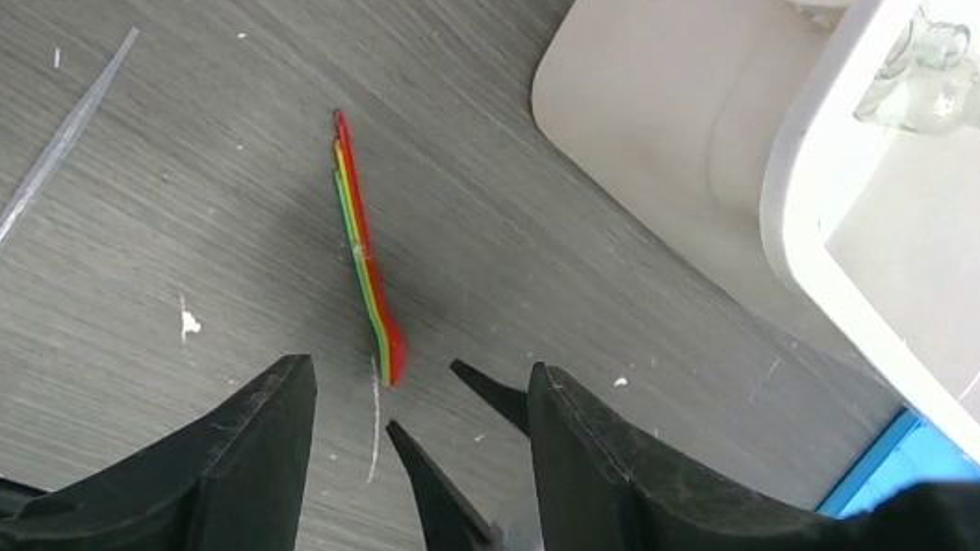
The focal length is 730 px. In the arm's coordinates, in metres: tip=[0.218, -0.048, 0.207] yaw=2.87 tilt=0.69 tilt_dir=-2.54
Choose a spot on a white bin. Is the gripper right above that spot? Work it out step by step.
White bin: pixel (702, 93)
Going straight down, the gripper lands at: (207, 183)
Gap right in the picture ≈ 0.152 m
Gap up in the picture ≈ 0.044 m
Picture right, in the arm's axes = (cos(yaw), sin(yaw)) = (cos(2.87), sin(2.87)) = (-0.963, 0.268)
Picture up, in the arm's axes = (-sin(yaw), cos(yaw)) = (-0.268, -0.963)
Move = gap right × picture right + gap up × picture up = 0.152 × (-0.963, 0.268) + 0.044 × (-0.268, -0.963) = (-0.158, -0.002) m
New position = tip + move = (0.218, -0.048) + (-0.158, -0.002) = (0.060, -0.050) m
Length of the move = √((-0.158)² + (-0.002)²) = 0.158 m
Lined up (within 0.02 m)? 0.158 ≥ 0.02, so no
